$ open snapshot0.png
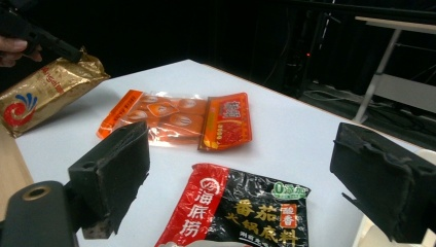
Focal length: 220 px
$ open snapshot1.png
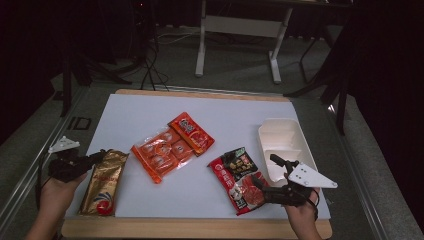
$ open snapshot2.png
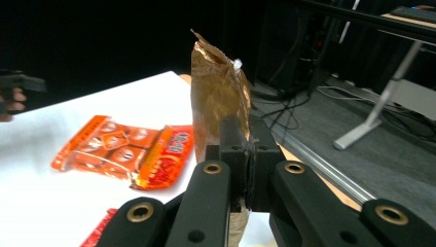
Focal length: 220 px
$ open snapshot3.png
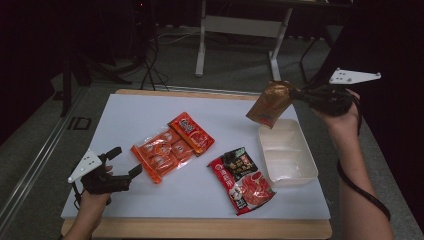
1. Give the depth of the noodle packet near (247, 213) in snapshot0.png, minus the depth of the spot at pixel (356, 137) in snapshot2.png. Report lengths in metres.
-1.193 m
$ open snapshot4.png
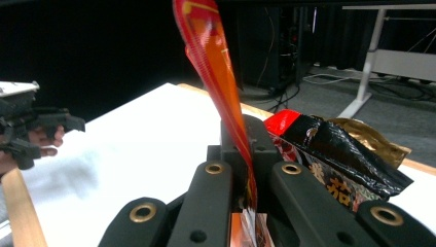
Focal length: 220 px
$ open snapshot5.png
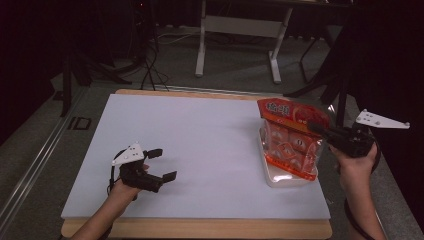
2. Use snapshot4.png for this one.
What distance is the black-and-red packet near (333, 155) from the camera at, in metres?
0.172 m
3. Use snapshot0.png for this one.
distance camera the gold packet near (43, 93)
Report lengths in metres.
0.387 m
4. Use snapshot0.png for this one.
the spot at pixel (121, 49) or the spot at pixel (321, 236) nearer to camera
the spot at pixel (321, 236)
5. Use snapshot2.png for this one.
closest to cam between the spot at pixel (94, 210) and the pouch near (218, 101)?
the pouch near (218, 101)
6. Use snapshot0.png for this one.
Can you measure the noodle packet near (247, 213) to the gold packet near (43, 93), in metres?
0.394 m
